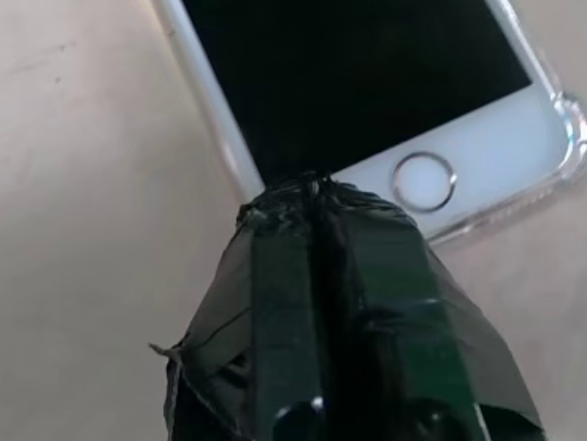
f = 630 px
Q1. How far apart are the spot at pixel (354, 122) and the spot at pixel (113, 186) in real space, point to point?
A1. approx. 4.3 centimetres

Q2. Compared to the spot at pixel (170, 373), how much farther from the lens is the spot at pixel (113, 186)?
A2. approx. 2.9 centimetres

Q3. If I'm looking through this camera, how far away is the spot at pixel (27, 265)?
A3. approx. 10.7 centimetres

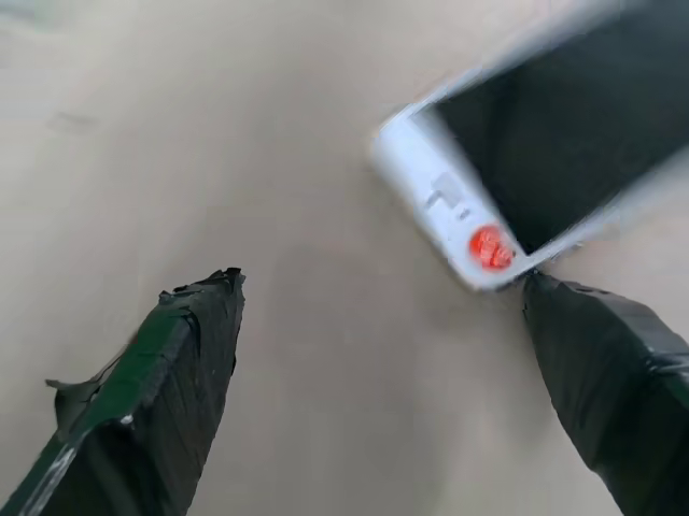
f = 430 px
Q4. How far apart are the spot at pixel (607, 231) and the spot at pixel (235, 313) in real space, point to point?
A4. approx. 8.8 centimetres

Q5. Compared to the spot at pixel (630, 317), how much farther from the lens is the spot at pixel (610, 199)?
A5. approx. 3.2 centimetres

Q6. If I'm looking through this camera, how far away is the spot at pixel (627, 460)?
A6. approx. 6.3 centimetres

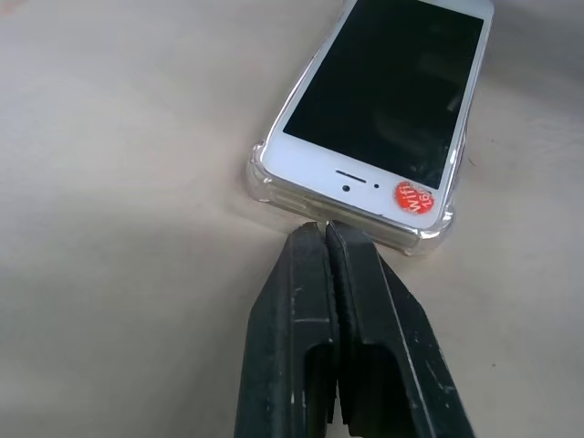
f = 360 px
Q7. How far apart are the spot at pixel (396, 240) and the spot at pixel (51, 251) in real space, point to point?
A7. approx. 9.6 centimetres

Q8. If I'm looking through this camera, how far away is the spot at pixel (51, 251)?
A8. approx. 9.6 centimetres

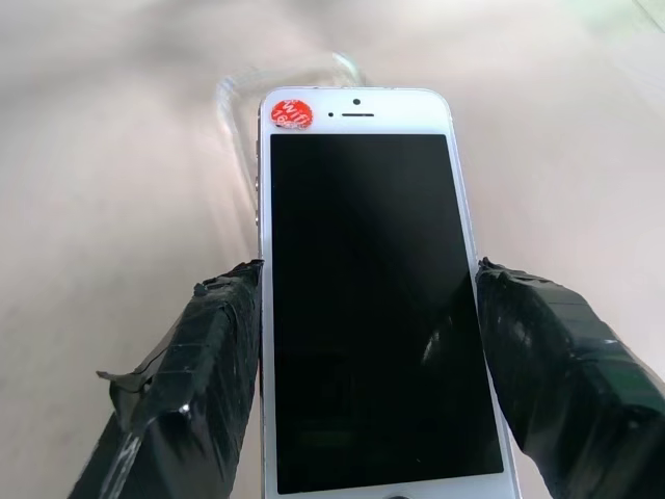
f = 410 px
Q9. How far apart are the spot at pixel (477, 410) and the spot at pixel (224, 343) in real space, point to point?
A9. approx. 5.8 centimetres

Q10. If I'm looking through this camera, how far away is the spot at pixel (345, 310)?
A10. approx. 9.5 centimetres

